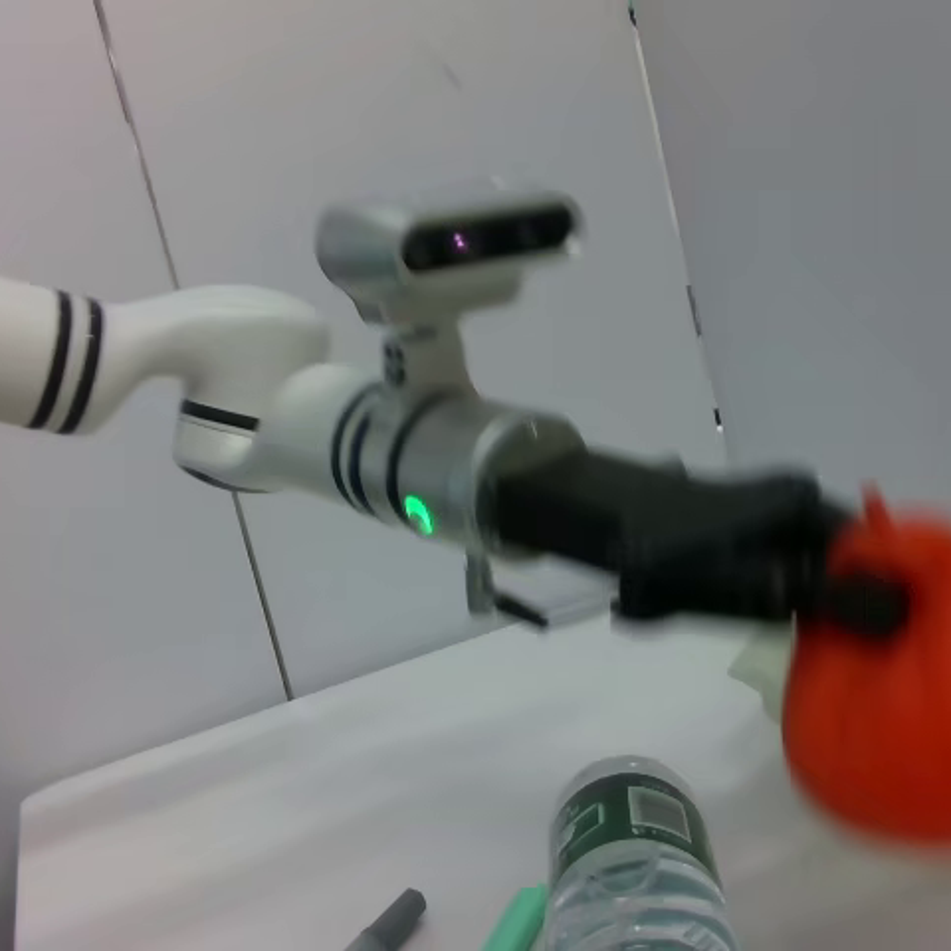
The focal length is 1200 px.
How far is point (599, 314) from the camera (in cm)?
96.0
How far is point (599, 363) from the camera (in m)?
0.964
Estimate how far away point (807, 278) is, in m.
0.867
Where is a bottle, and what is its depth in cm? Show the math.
Location: (636, 886)
Edges: (551, 853), (710, 853)
Size in the image = 710 − 551 = 159 px
Actual size ≈ 5.2 cm
Depth = focal length × actual size ÷ size in the image = 1200 × 5.2 ÷ 159 = 39.2 cm
